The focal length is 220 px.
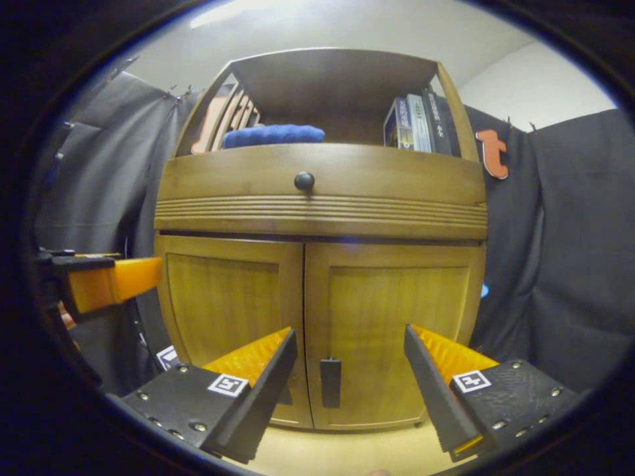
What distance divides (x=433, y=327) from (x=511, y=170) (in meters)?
0.99

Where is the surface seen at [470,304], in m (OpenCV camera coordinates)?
(0.234, 0.118, 0.253)

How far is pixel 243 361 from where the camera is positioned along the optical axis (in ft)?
0.32

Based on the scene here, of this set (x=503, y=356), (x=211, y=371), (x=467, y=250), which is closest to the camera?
(x=211, y=371)

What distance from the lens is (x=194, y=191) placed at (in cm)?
28.6

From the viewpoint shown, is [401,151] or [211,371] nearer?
[211,371]

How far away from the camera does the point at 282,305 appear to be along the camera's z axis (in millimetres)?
271

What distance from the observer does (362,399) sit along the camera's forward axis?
26.4 cm

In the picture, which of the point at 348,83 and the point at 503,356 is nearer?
the point at 348,83

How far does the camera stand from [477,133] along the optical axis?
2.172ft

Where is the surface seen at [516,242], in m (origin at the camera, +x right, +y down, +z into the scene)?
(0.880, 0.018, 0.644)

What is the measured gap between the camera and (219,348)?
275mm

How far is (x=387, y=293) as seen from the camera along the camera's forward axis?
10.33 inches

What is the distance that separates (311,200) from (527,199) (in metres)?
1.09

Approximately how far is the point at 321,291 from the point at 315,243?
7.0cm

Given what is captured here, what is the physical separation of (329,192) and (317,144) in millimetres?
89

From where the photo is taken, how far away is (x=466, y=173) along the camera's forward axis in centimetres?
26.2

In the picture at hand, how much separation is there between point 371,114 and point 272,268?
73.2cm

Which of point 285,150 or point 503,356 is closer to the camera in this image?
point 285,150

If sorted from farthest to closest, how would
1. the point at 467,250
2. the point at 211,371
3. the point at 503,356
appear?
1. the point at 503,356
2. the point at 467,250
3. the point at 211,371

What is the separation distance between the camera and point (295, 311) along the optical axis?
271mm

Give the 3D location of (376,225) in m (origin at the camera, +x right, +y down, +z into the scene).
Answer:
(0.073, -0.018, 0.259)

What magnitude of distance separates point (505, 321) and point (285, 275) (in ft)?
3.59
